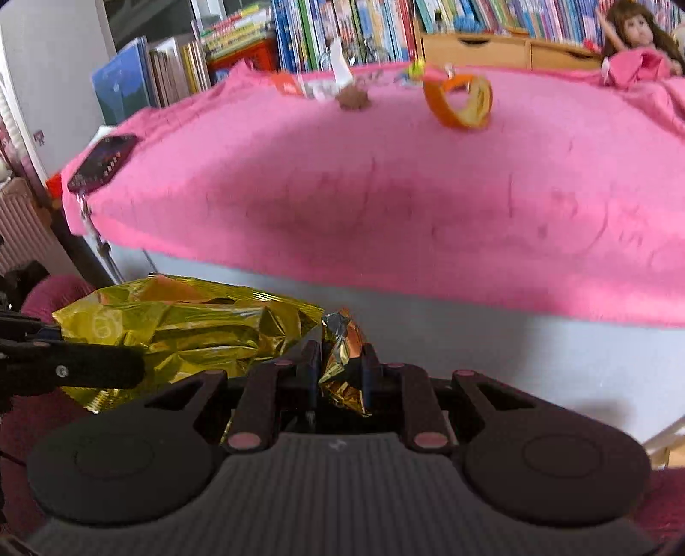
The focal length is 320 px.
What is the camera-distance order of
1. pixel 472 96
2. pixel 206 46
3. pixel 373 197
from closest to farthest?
1. pixel 373 197
2. pixel 472 96
3. pixel 206 46

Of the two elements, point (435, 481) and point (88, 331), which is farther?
point (88, 331)

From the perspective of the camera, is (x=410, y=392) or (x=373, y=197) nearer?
(x=410, y=392)

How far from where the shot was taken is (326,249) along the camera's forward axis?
0.721ft

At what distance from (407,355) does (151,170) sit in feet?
1.261

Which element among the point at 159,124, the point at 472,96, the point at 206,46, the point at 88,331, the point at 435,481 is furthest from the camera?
the point at 206,46

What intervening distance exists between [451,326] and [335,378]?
200 mm

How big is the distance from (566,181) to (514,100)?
0.719ft

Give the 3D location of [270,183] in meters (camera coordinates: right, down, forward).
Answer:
(-0.048, -0.063, 0.213)

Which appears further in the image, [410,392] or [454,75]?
[454,75]

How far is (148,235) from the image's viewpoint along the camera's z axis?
327 mm

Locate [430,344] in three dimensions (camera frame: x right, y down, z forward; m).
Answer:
(0.096, 0.075, 0.320)

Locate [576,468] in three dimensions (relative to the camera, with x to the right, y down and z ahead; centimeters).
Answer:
(4.6, 3.7, 3.9)

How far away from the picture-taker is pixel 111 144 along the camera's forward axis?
0.428 meters

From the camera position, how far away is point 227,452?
52 mm

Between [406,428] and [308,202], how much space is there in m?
0.166

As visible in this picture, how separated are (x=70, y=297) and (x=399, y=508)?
15.80 inches

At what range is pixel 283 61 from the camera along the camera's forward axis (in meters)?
0.699

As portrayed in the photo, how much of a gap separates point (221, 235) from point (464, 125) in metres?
0.223

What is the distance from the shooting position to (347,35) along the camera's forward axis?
2.078 ft

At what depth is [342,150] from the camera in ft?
0.744

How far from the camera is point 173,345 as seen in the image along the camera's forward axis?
0.411ft

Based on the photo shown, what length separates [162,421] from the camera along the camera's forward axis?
0.056 m
